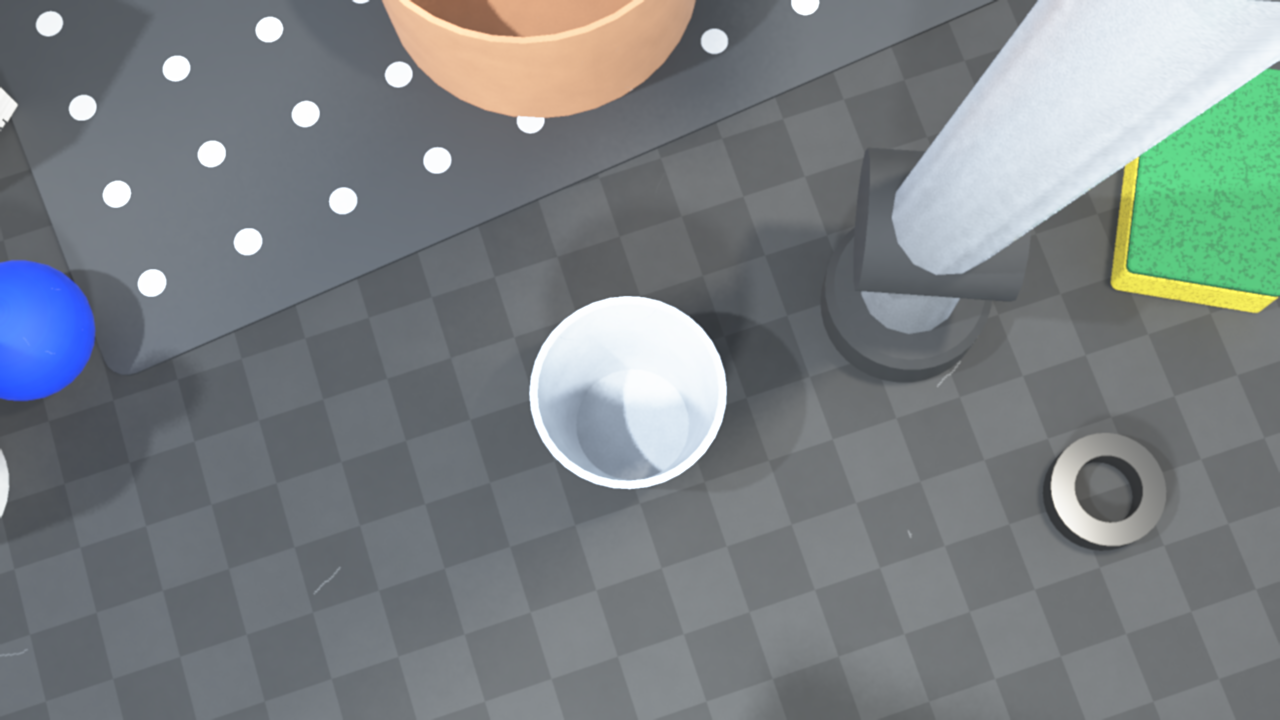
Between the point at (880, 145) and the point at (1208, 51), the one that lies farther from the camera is the point at (880, 145).
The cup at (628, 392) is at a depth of 32 inches.
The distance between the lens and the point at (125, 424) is 32 inches.
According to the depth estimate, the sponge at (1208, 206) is 31 inches from the camera.
